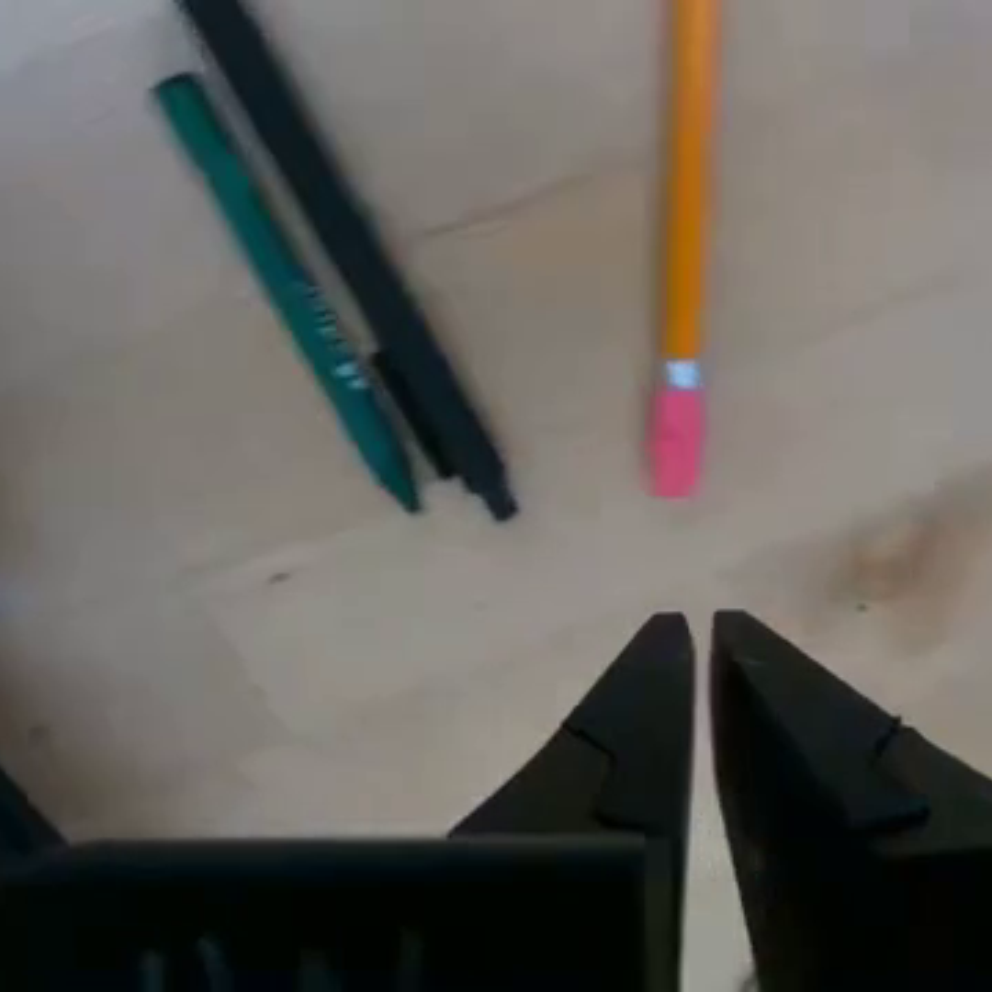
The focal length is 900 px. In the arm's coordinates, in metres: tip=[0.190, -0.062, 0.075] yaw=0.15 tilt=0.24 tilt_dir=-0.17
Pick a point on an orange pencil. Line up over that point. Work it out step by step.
Orange pencil: pixel (676, 417)
Going straight down, the gripper lands at: (563, 429)
Offset right in the picture ~ 0.022 m
Offset up in the picture ~ 0.003 m
Picture right, in the arm's axes = (cos(yaw), sin(yaw)) = (cos(0.15), sin(0.15)) = (0.989, 0.149)
Picture up, in the arm's axes = (-sin(yaw), cos(yaw)) = (-0.149, 0.989)
Move = offset right * picture right + offset up * picture up = 0.022 * (0.989, 0.149) + 0.003 * (-0.149, 0.989) = (0.021, 0.006) m
New position = tip + move = (0.190, -0.062) + (0.021, 0.006) = (0.211, -0.056) m
Distance to move = sqrt(0.021**2 + 0.006**2) = 0.022 m
Lined up to begin with (within 0.02 m)? 0.022 >= 0.02, so no
